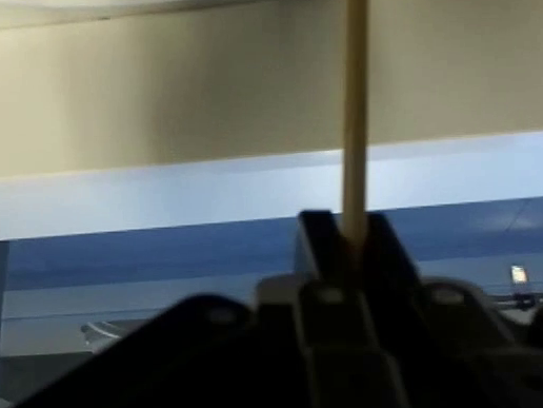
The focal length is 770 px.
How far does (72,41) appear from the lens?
456mm

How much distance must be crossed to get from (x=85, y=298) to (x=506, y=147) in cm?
37.8

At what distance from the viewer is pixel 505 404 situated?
9.7cm

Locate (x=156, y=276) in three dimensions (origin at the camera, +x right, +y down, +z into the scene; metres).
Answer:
(-0.095, 0.059, 0.626)

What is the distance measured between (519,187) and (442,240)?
13.2 centimetres

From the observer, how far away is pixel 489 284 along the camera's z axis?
0.674 meters

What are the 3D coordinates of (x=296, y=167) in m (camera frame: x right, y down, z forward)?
(0.013, -0.021, 0.440)

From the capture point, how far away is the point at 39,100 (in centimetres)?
44.6

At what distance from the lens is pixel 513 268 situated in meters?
0.653

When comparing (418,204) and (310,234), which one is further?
(418,204)

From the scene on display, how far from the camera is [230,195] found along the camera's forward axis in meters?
0.470

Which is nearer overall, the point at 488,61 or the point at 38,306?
the point at 488,61

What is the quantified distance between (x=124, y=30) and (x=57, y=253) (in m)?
0.209

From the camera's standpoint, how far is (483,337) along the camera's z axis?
117 millimetres

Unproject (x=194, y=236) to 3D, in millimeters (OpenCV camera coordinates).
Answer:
(-59, 24, 576)

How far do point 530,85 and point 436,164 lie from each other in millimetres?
65

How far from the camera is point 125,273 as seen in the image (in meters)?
0.618

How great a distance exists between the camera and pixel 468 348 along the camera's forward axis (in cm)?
11.1

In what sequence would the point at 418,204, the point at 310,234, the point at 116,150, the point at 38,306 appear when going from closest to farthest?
the point at 310,234
the point at 116,150
the point at 418,204
the point at 38,306

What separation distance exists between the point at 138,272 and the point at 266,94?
240mm

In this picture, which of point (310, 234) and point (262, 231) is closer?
point (310, 234)

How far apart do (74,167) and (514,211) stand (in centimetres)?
31.5

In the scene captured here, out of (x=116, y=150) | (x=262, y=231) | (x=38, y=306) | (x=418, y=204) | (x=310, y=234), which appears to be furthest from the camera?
(x=38, y=306)
